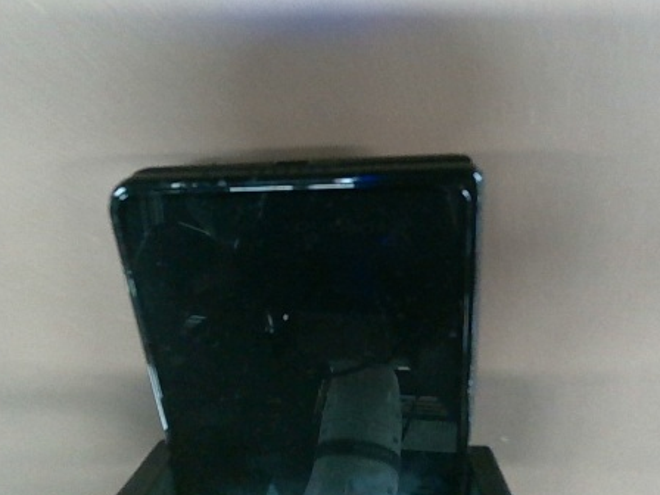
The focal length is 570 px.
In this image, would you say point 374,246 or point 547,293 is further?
point 547,293

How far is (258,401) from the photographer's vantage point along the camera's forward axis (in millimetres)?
128

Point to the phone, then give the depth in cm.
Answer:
(289, 316), 11.9 cm

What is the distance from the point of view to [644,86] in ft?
0.394

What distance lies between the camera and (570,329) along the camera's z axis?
0.145 meters

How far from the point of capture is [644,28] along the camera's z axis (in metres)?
0.115

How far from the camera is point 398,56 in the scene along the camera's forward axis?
12.1cm

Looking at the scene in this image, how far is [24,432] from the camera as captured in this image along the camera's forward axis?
0.550 feet

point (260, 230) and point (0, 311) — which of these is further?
point (0, 311)

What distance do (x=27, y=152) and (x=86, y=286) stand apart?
3.5 centimetres

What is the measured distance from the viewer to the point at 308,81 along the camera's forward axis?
0.124m

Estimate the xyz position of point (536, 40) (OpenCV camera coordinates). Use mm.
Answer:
(44, -44, 118)

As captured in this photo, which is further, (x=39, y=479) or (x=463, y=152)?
(x=39, y=479)

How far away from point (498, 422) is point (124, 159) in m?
0.120

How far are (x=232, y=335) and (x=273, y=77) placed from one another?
0.056 m

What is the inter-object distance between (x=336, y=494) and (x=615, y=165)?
101 mm

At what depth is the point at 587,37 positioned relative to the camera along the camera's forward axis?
11.7cm

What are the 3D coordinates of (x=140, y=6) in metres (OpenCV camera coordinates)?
(-0.039, -0.049, 0.120)
